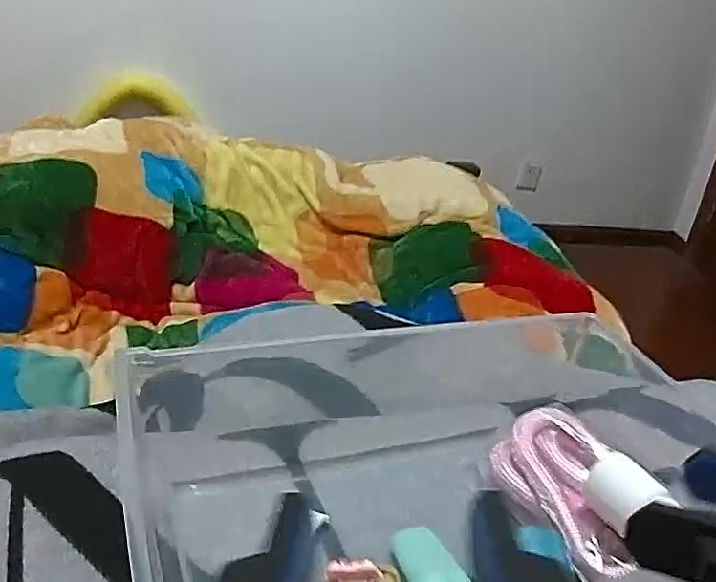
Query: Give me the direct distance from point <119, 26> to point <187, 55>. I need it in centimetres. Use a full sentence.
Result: Taking depth into account, point <119, 26> and point <187, 55> are 21.8 cm apart.
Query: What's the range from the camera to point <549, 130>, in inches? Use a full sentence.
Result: Point <549, 130> appears at a camera distance of 77.5 in.
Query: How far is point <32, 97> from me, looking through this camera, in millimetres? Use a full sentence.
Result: Seen from the camera, point <32, 97> lies at a depth of 1404 mm.
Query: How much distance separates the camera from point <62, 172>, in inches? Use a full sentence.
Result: Point <62, 172> lies at roughly 24.3 in from the camera.
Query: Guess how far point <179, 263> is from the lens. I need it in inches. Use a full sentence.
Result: The distance from the camera to point <179, 263> is 27.5 in.
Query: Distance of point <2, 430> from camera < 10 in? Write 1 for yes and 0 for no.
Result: 0
